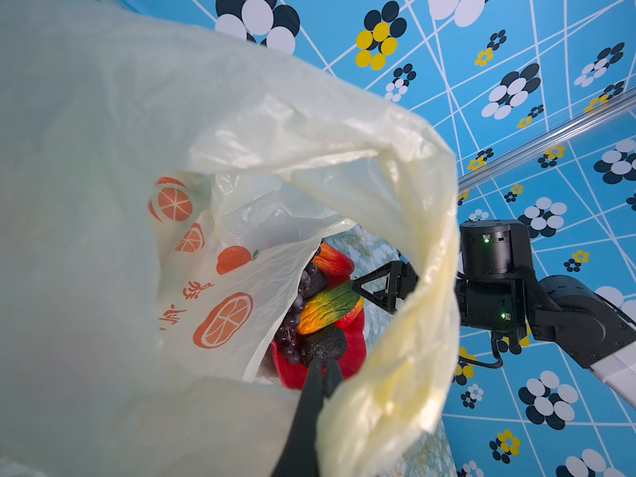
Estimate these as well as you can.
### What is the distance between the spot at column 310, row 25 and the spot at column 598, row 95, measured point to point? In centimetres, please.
Roughly 77.2cm.

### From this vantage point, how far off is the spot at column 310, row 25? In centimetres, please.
Maybe 47.6cm.

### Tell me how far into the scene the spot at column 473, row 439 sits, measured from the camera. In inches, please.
The camera is 28.0in from the spot at column 473, row 439.

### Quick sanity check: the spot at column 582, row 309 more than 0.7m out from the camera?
no

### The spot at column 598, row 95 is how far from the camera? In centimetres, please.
The camera is 66.2cm from the spot at column 598, row 95.

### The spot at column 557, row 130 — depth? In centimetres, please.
About 73.7cm from the camera.

